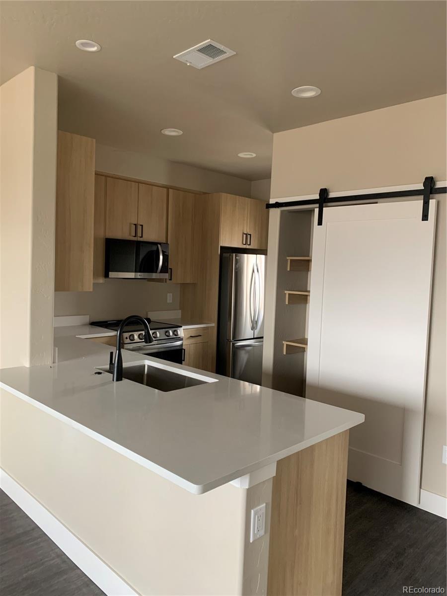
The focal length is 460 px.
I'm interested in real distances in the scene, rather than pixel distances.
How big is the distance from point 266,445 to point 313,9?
1780mm

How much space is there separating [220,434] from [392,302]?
180cm

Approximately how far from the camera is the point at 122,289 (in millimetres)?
4957

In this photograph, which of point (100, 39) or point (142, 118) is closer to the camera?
point (100, 39)

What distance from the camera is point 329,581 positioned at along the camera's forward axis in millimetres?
1969

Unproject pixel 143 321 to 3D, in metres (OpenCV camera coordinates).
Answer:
(-0.42, 0.12, 2.39)

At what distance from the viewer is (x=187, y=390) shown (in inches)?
91.0

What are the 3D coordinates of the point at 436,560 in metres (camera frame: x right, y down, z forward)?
(1.11, 1.37, 2.37)

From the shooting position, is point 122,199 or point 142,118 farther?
point 122,199

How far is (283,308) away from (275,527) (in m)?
2.37

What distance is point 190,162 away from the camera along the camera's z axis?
5.00 metres

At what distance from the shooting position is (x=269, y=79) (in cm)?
264

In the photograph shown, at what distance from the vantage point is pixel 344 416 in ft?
6.46

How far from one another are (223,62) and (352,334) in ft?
6.43

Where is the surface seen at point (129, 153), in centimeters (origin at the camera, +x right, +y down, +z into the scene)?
(-96, -147, 464)

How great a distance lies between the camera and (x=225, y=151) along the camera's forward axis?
14.6 feet

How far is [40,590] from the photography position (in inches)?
82.3

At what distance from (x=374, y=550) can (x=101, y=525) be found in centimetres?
144

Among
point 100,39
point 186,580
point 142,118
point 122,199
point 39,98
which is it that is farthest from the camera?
point 122,199

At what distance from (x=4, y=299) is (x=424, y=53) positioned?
278 cm

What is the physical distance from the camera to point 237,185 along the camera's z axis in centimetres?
587

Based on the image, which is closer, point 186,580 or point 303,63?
point 186,580

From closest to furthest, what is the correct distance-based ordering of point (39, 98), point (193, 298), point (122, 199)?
point (39, 98) → point (122, 199) → point (193, 298)
